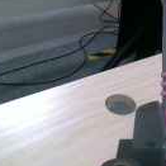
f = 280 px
[request] Give the depth of the disc at (120,104) relative to the camera.
(A) 0.83 m
(B) 0.44 m
(C) 1.57 m
[reply] (B)
[request] What distance is the spot at (31,76) from the camera at?
(A) 1.62 m
(B) 2.53 m
[reply] (A)
[request] Tell me the distance between the camera and the spot at (132,20).
(A) 1.44 m
(B) 0.87 m
[reply] (A)
[request] Any idea how far the disc at (120,104) is from the spot at (154,155)?
(A) 0.24 m
(B) 0.37 m
[reply] (B)
[request] Check: the spot at (81,75) nearer than 3.5 m to camera?
(A) No
(B) Yes
[reply] (B)
[request] is the spot at (38,7) closer than 0.8 m to the camera
(A) Yes
(B) No
[reply] (B)
[request] Report the depth value at the spot at (10,158).
(A) 0.20 m
(B) 0.35 m
[reply] (B)
